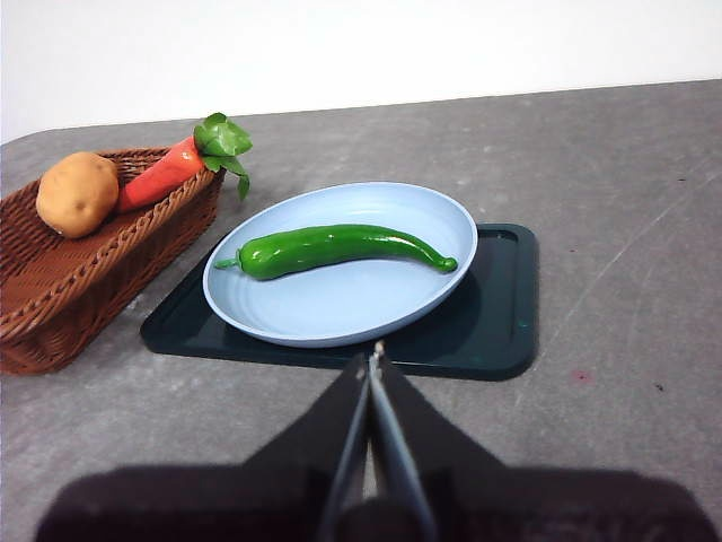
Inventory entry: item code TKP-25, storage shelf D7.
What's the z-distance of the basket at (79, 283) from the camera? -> 31.9 centimetres
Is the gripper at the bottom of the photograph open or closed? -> The gripper appears to be closed, as its fingers meet at the tips.
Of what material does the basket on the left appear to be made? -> The basket appears to be made of woven wicker.
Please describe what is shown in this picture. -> The picture shows a green pepper on a pale blue plate resting on a dark tray, beside a brown basket holding a potato-like item and a red-orange, leafy-topped vegetable, with a gripper in the foreground on a grey surface.
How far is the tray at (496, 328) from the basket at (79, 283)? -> 26.1 centimetres
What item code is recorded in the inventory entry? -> TKP-25
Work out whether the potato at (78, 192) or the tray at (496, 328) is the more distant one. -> the potato
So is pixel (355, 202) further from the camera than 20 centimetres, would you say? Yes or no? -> yes
